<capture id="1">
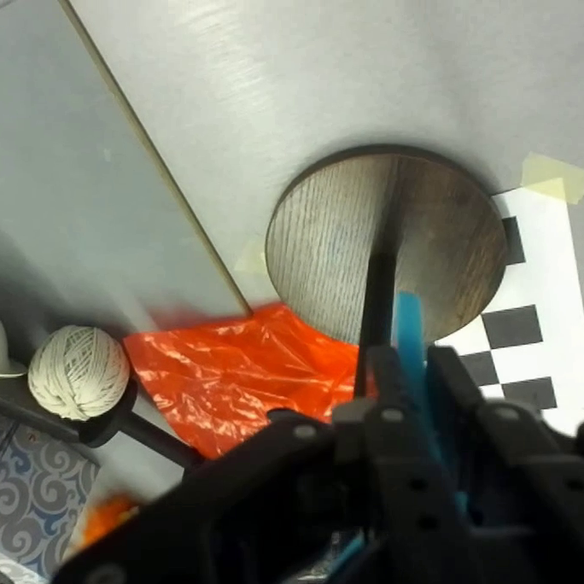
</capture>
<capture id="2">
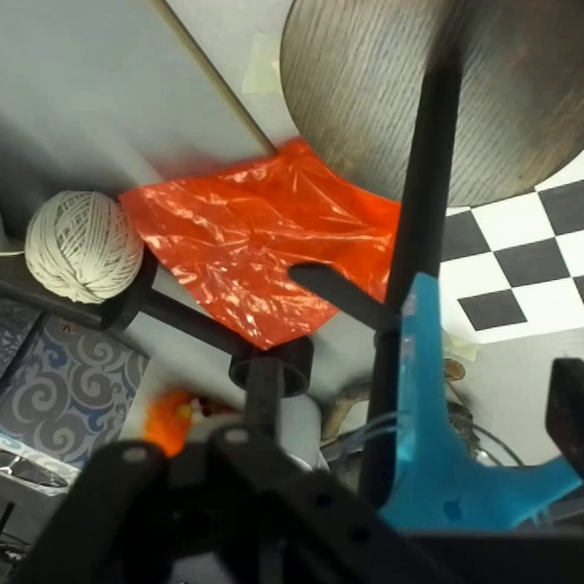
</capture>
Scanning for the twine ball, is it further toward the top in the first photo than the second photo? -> No.
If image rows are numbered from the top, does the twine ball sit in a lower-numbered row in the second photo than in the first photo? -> Yes.
